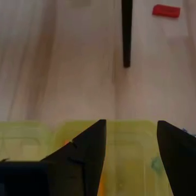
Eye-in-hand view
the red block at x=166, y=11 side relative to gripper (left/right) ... Right.
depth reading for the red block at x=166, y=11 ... 33.0 centimeters.
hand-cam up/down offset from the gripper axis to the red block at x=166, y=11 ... Up by 10.0 centimeters.
